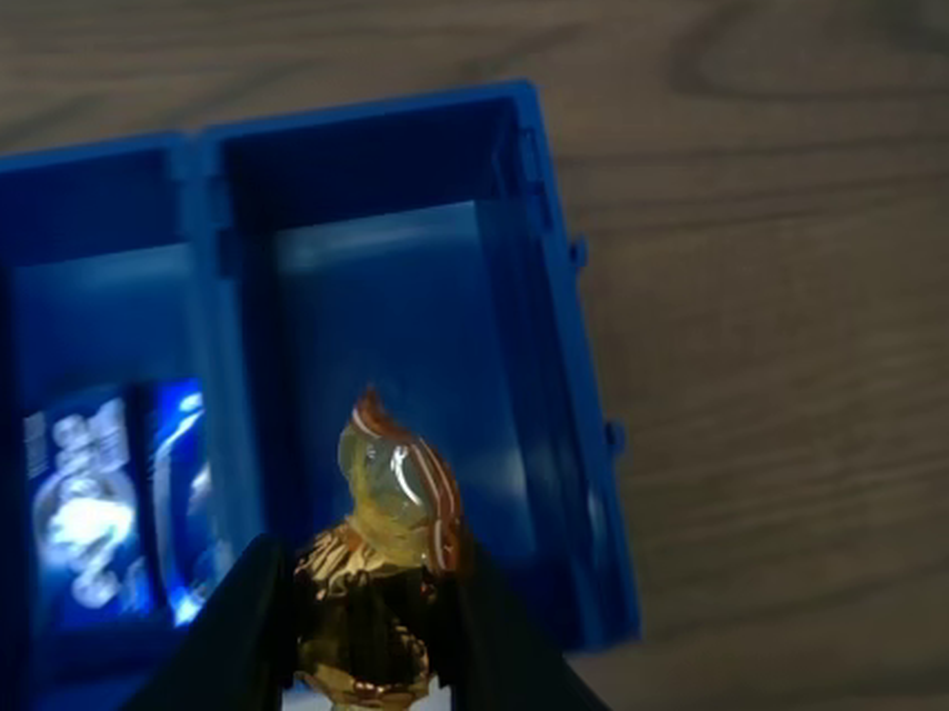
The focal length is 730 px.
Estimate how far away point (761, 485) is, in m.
0.275
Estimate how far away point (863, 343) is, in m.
0.286
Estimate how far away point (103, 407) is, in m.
0.258
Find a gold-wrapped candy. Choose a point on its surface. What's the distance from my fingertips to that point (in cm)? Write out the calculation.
Where the fingertips would meet: pixel (383, 541), depth ≈ 9.9 cm
Gold-wrapped candy: pixel (372, 567), depth ≈ 8.1 cm
Forward = object depth - fingertip depth = 8.1 - 9.9 = -1.8 cm
Right of the fingertips ≈ -0.1 cm
Down from the fingertips ≈ -0.3 cm
Distance = √(forward² + right² + down²) = √((-1.8)² + (-0.1)² + (-0.3)²) = 1.8 cm
